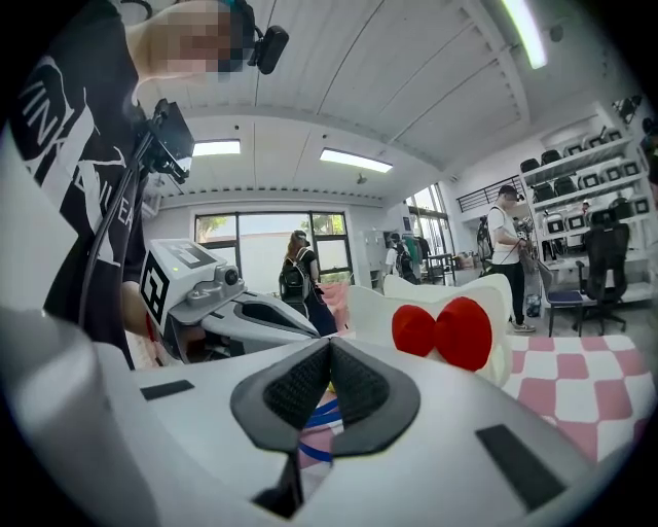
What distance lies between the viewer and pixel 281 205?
10.918 feet

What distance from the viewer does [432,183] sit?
2.937 metres

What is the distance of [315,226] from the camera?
3.814 metres

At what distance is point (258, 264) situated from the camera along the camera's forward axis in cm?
322.7

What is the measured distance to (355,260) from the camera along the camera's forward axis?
3.996 m

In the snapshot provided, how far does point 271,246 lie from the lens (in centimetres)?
337.8

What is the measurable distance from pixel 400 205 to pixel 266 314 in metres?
5.466

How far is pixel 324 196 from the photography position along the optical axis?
3580 mm

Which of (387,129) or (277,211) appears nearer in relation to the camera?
(387,129)

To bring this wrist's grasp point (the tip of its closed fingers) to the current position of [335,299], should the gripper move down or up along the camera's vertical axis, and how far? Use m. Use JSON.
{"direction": "down", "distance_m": 0.493}

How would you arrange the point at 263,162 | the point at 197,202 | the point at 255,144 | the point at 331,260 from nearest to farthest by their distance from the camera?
the point at 255,144 → the point at 263,162 → the point at 197,202 → the point at 331,260

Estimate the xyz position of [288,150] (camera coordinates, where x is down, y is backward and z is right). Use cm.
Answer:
(-171.7, -206.1, -66.6)

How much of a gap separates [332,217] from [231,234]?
2488 millimetres

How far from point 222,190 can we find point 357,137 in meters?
2.755

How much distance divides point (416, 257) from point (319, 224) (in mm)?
2794

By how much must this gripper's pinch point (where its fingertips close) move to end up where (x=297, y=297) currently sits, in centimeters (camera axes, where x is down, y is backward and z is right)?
(31.4, -141.7, -33.4)

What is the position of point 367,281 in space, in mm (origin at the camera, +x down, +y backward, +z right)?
(456, -3485, 828)

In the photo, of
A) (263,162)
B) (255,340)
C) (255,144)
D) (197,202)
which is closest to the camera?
(255,340)

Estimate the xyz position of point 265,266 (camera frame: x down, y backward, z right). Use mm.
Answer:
(98, -3279, -1453)

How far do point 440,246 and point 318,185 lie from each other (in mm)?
4801

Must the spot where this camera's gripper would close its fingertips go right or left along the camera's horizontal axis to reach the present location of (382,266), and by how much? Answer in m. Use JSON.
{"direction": "right", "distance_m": 1.221}

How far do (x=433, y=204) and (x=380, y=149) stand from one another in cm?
431.1

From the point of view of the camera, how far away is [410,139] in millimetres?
1986

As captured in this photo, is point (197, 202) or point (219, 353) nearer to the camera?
point (219, 353)

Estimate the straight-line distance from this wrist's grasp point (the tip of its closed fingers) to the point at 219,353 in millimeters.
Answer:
109

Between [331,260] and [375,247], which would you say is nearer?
[375,247]

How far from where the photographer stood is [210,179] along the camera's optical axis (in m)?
2.214
